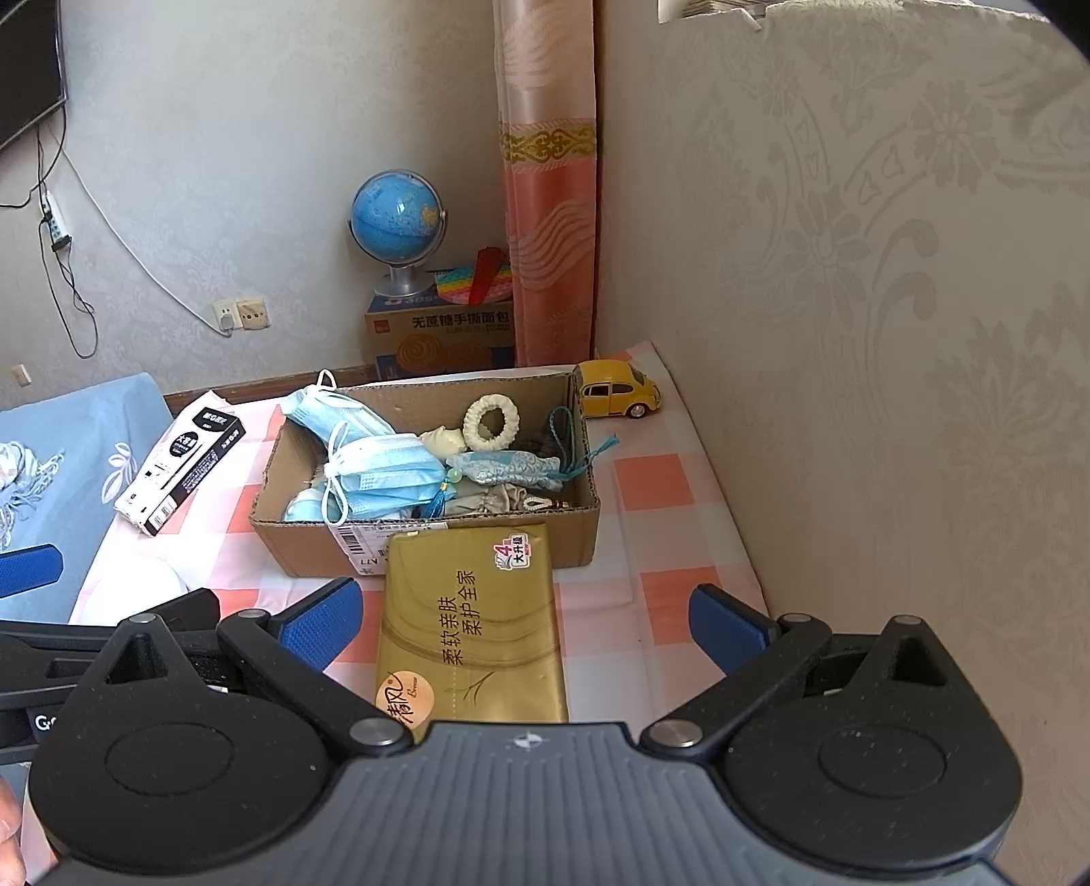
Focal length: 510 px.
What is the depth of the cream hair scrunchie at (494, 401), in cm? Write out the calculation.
Real span ~ 4.2 cm
Opposite edges: (463, 422), (518, 422)
Apparent span = 518 - 463 = 55 px
Depth = focal length * real span / apparent span = 510 * 4.2 / 55 = 38.9 cm
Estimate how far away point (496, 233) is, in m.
1.151
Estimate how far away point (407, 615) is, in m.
0.253
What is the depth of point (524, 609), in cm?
25.4
